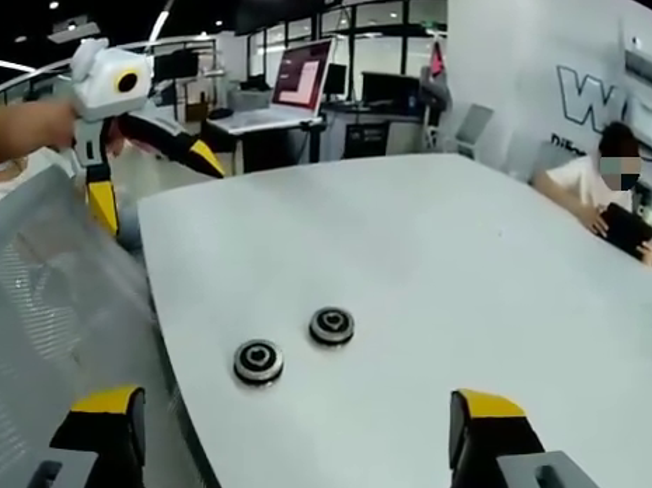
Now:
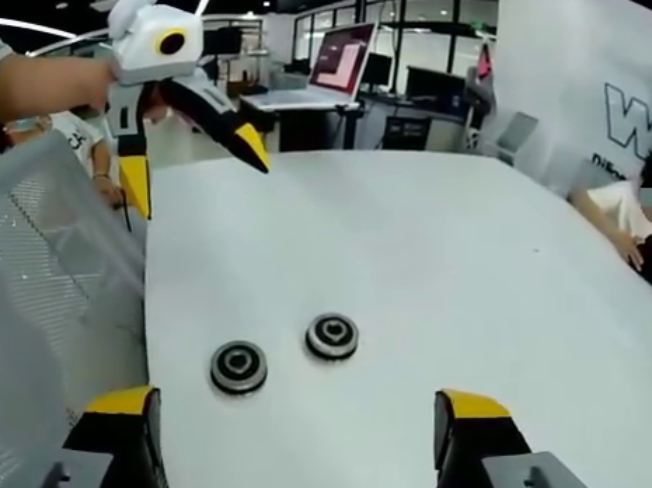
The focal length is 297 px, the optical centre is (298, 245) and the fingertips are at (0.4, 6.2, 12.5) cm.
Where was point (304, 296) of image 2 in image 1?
[300, 293]
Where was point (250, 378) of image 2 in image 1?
[269, 369]
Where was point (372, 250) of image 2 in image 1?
[353, 250]
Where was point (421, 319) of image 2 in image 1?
[405, 305]
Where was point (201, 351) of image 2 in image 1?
[222, 350]
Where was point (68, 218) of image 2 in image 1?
[75, 244]
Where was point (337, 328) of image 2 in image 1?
[335, 318]
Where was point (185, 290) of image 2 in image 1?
[193, 300]
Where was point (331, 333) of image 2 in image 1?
[331, 322]
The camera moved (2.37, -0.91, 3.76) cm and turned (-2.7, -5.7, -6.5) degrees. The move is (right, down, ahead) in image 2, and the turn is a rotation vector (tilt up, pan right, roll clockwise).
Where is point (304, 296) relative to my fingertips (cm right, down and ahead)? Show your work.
In image 1: (300, 293)
Lens distortion: small
With the camera's turn undone = (300, 293) rotated by (2.7, 5.7, 6.5) degrees = (325, 281)
Parallax in x = 325 - 304 = 21 px
Pixels from centre = 325 - 298 = 27 px
Depth = (focal length × move right - pixels from centre × move ahead) / parallax = (297 × 2.37 - 27 × 3.76) / 21 = (703.89 - 101.52) / 21 = 602.37 / 21 = 28.7 cm
Right of the camera = (x - centre x) × depth / focal length = (304 - 298) × 28.7 / 297 = 0.6 cm
Down from the camera = (y - centre y) × depth / focal length = (296 - 245) × 28.7 / 297 = 4.9 cm
From the fingertips = (right, down, depth) - fingertips = (0.6, 4.9, 28.7) - (0.4, 6.2, 12.5) = (0.2, -1.3, 16.2) cm
Between the fingers? no
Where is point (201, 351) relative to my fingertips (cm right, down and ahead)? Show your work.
In image 1: (222, 350)
Lens distortion: small
With the camera's turn undone = (222, 350) rotated by (2.7, 5.7, 6.5) degrees = (243, 325)
Parallax in x = 243 - 201 = 42 px
Pixels from centre = 243 - 298 = -55 px
Depth = (focal length × move right - pixels from centre × move ahead) / parallax = (297 × 2.37 - (-55) × 3.76) / 42 = (703.89 - (-206.8)) / 42 = 910.69 / 42 = 21.7 cm
Right of the camera ≈ -7.7 cm
Down from the camera ≈ 8.4 cm
From the fingertips = (right, down, depth) - fingertips = (-7.7, 8.4, 21.7) - (0.4, 6.2, 12.5) = (-8.1, 2.2, 9.2) cm
Between the fingers? no
